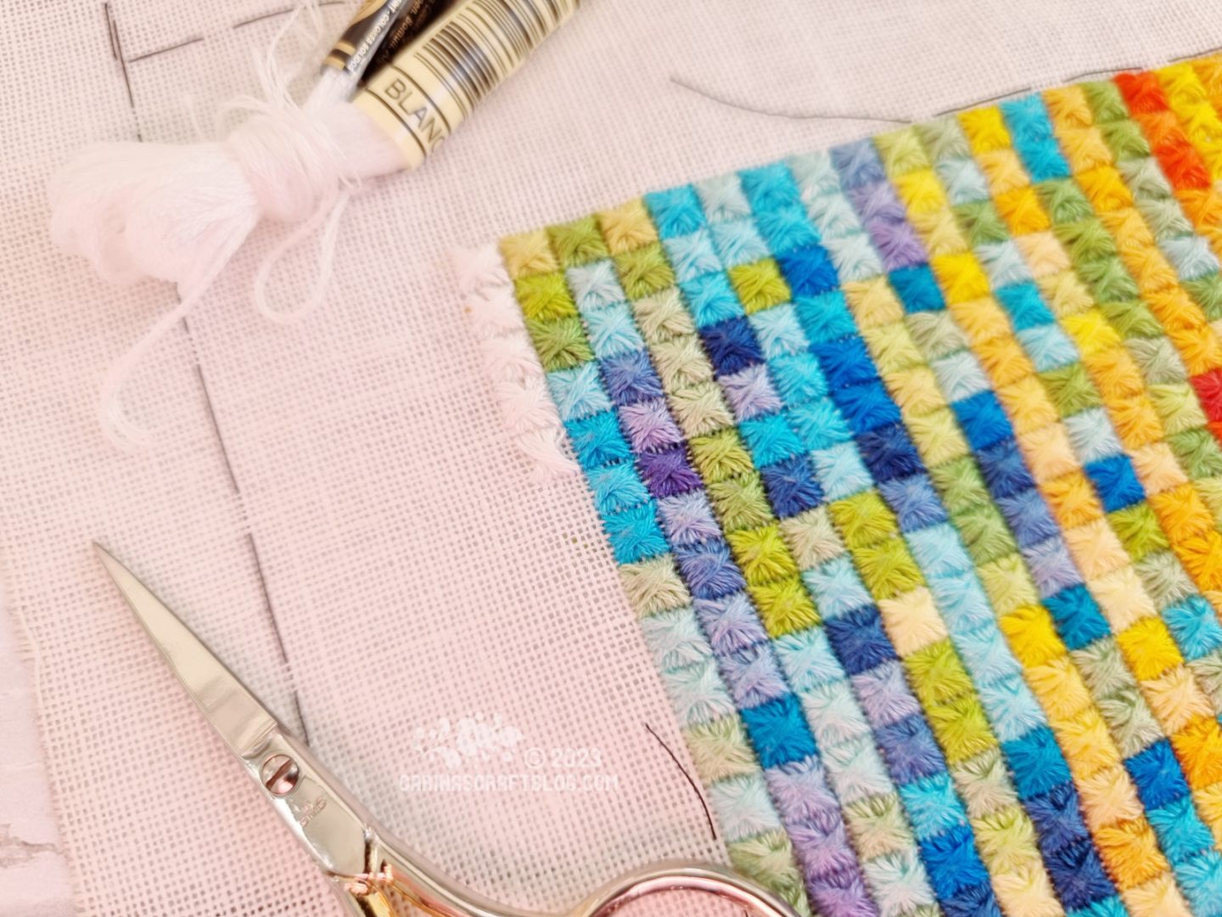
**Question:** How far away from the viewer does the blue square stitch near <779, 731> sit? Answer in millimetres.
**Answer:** The camera is 181mm from the blue square stitch near <779, 731>.

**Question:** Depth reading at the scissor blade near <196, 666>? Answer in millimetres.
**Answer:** The scissor blade near <196, 666> sits about 177mm away.

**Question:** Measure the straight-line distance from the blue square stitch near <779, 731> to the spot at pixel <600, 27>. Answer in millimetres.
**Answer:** Just about 119mm.

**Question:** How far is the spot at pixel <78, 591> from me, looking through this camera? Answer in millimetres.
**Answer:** About 185mm.

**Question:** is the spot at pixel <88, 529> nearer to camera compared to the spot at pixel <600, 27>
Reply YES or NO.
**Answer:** YES

